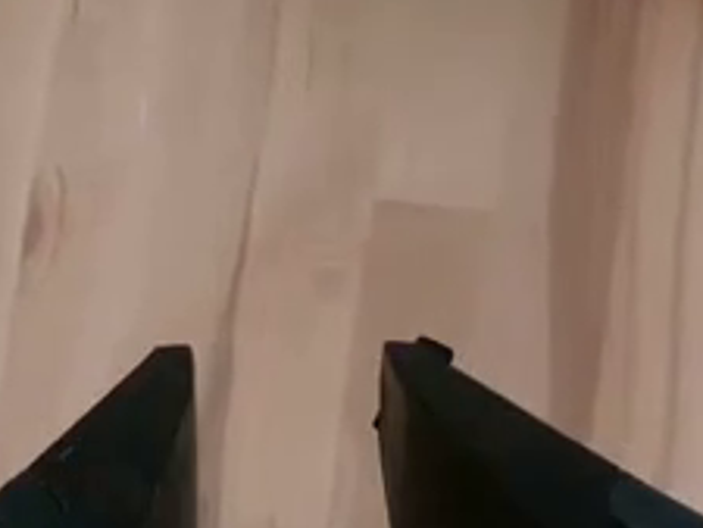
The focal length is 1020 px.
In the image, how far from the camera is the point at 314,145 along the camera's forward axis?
0.404 m

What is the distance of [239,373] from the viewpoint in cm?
40.0

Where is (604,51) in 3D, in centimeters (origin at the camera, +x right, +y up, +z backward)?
(9.6, 8.2, -40.5)

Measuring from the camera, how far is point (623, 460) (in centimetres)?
39.7

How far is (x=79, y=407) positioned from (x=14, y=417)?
0.028 m

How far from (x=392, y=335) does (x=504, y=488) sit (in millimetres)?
325

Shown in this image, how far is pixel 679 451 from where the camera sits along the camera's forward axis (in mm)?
397

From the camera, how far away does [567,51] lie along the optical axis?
405 mm

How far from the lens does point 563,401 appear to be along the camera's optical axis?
39.8 centimetres

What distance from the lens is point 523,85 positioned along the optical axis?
0.404 meters

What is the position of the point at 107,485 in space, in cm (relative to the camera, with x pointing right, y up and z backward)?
(-1.7, -1.6, -7.1)

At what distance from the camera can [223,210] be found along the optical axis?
0.403 meters

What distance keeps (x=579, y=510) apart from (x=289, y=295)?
1.087ft

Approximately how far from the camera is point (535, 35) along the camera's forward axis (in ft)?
1.329

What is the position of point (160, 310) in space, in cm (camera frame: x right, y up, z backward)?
(-7.7, -1.9, -40.2)

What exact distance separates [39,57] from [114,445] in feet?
1.189

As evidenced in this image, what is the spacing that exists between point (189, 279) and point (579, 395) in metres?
0.155

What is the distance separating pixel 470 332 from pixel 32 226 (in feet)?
0.591
